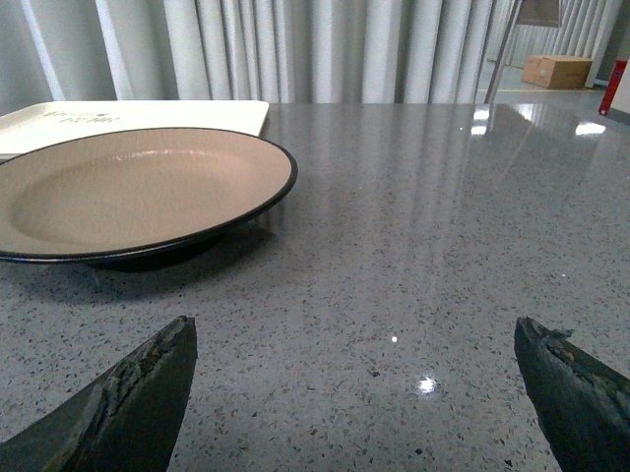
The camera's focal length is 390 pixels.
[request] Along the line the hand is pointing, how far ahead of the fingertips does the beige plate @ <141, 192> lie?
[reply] 22.3 centimetres
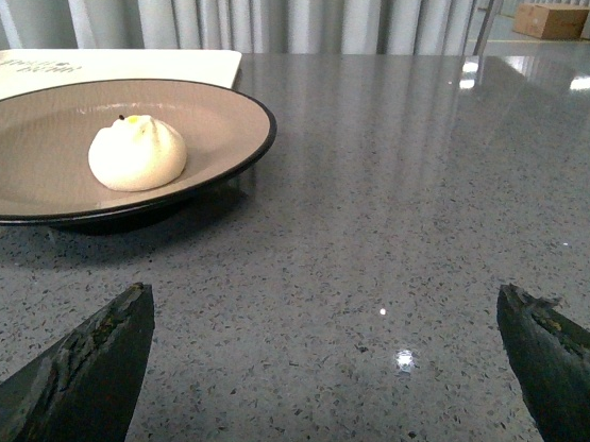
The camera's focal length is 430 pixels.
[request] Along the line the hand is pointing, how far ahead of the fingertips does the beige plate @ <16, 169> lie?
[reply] 17.9 centimetres
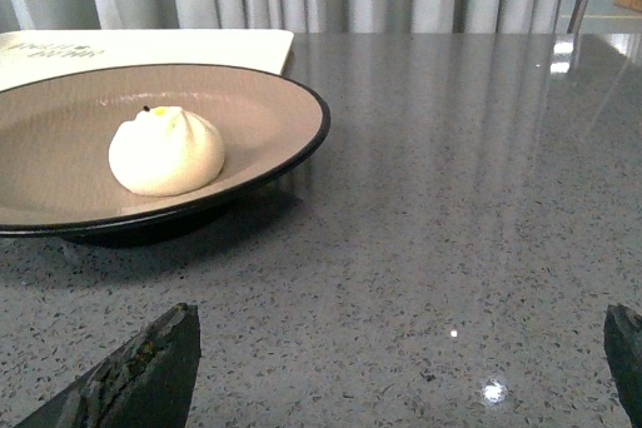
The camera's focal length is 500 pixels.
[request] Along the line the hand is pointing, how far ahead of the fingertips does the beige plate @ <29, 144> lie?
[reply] 20.3 centimetres
